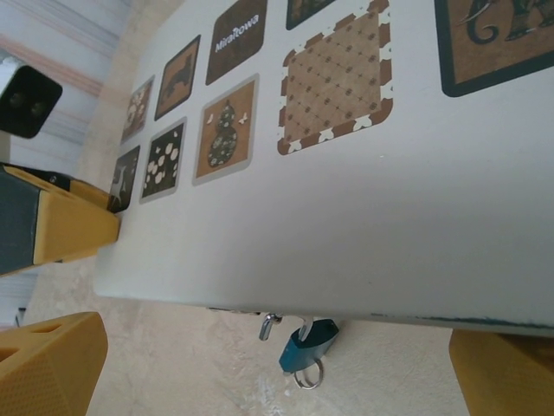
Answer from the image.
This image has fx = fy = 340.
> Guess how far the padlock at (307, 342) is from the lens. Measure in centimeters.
around 15.8cm
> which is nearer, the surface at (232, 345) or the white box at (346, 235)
the white box at (346, 235)
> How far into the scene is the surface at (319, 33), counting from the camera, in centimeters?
around 10.9cm
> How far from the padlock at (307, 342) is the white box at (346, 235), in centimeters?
around 9.3cm
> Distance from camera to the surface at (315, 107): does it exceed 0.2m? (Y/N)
N
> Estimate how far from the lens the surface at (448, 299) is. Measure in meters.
around 0.064m
